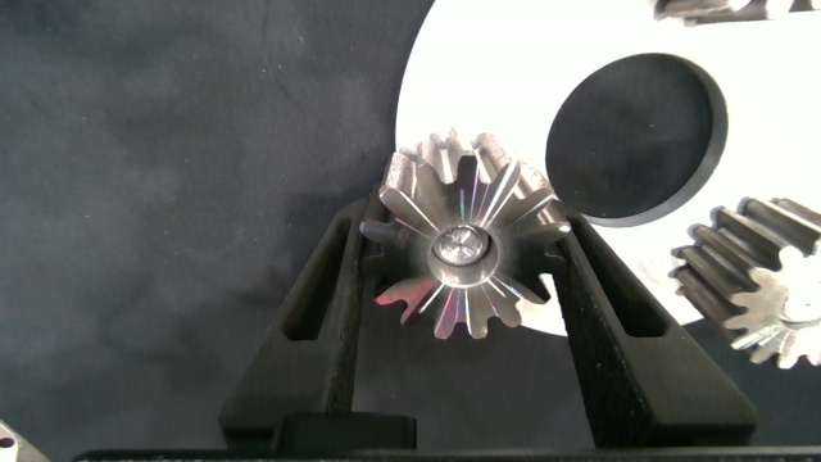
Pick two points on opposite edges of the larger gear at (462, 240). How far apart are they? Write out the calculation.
Actual size ≈ 4.4 cm
Opposite edges: (430, 314), (502, 149)
Size in pixels = √((502 − 430)² + (314 − 149)²) = 180 px
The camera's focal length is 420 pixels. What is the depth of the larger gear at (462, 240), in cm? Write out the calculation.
Depth = focal length × actual size / size in pixels = 420 × 4.4 / 180 = 10.3 cm
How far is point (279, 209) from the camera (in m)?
0.143
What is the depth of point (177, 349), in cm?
17.2
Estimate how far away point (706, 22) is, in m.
0.109
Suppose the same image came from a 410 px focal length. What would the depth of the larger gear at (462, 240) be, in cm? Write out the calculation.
Depth = focal length × actual size / size in pixels = 410 × 4.4 / 180 = 10.0 cm
